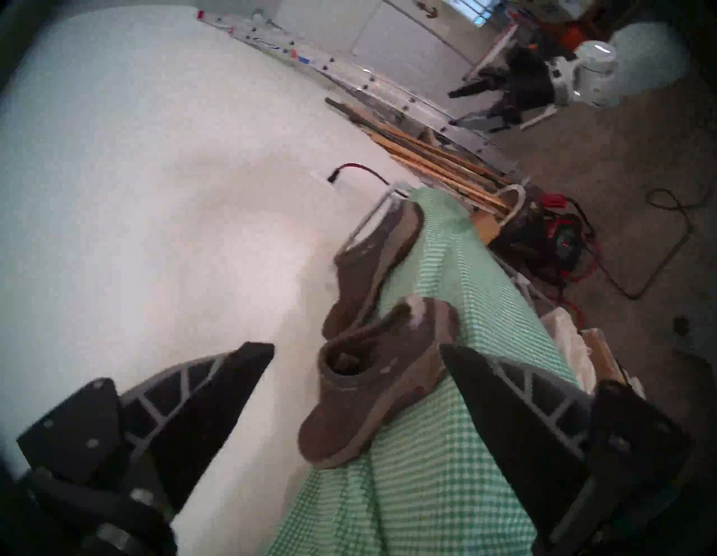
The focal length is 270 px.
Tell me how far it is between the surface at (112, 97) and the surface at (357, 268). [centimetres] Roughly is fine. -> 95
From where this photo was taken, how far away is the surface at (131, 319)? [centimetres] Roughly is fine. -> 39
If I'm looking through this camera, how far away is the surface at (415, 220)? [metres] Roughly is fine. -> 0.38
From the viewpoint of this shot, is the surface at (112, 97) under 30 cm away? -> No
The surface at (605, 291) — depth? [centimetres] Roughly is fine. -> 100
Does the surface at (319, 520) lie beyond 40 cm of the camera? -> No
